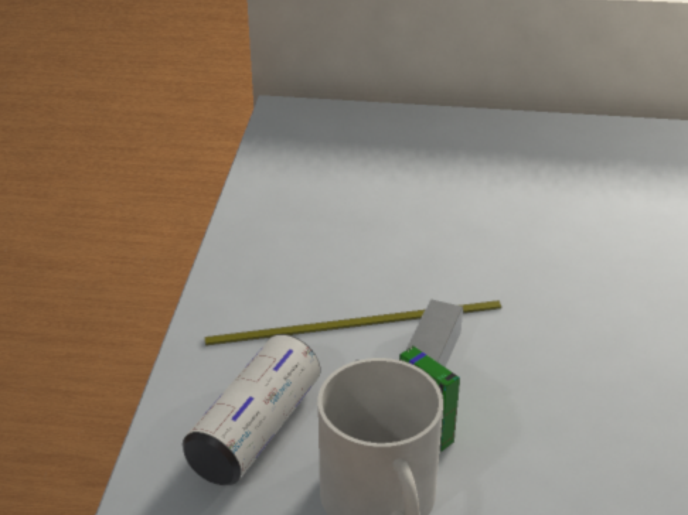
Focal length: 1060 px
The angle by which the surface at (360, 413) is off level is 90 deg.
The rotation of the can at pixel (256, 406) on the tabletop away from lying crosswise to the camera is 63 deg.
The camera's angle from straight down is 53 deg.
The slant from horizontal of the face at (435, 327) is 0 deg.
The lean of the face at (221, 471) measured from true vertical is 0 deg.
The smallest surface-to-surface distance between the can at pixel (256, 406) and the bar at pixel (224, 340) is 4.8 cm.
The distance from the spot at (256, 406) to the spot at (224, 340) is 14.2 cm.
